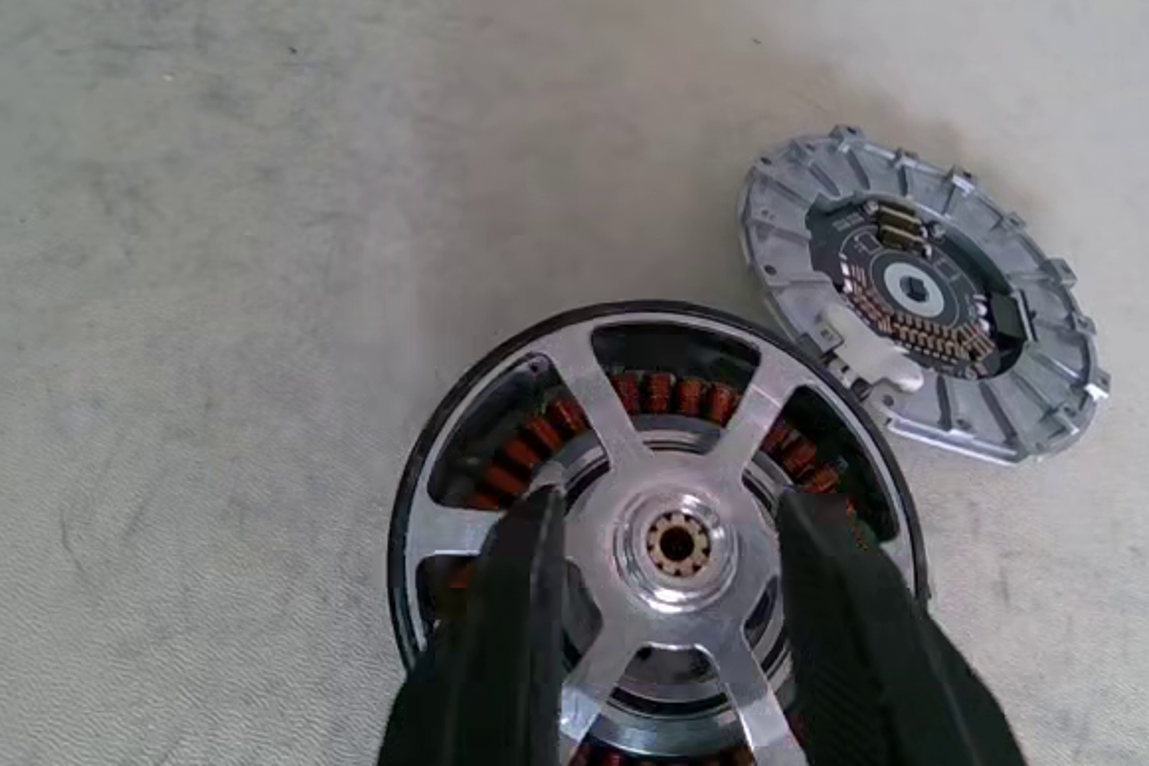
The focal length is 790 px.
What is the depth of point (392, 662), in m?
0.141
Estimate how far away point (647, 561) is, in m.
0.108
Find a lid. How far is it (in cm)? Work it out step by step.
Position in the image: (884, 260)
Endpoints: (771, 148), (1074, 438)
Size in the image = sqrt((1074 - 771)**2 + (438 - 148)**2) = 419 px
True size ~ 8.8 cm
Distance = focal length * true size / size in the image = 790 * 8.8 / 419 = 16.6 cm
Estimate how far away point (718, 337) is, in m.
0.123
